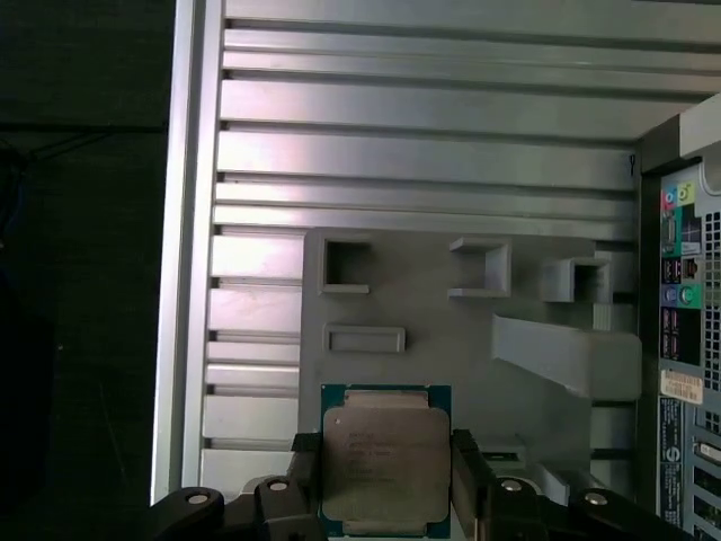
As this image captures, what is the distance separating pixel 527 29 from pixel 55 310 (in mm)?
1272

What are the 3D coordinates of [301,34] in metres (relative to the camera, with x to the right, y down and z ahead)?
(-0.044, -0.186, 0.343)

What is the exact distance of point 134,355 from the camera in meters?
1.158

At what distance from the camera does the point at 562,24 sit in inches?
13.67

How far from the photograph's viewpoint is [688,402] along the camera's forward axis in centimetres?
29.6

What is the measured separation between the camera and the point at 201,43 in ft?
1.127

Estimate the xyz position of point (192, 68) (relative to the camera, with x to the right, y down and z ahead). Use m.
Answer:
(-0.128, -0.159, 0.341)

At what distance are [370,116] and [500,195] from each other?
11.7cm

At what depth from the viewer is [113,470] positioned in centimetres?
115.0

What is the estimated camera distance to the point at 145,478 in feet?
3.763

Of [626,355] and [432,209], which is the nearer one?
[626,355]

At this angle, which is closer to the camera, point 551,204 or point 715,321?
point 715,321

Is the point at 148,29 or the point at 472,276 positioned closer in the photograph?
the point at 472,276

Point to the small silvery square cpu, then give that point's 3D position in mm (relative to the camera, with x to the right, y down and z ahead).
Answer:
(386, 450), at (10, 59, 149)

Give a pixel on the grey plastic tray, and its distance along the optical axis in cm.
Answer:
[452,339], 33.2 cm

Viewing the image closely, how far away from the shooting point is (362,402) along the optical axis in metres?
0.155

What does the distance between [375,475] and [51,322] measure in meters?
1.303

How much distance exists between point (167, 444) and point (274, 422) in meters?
0.081

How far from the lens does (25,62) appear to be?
118.5cm
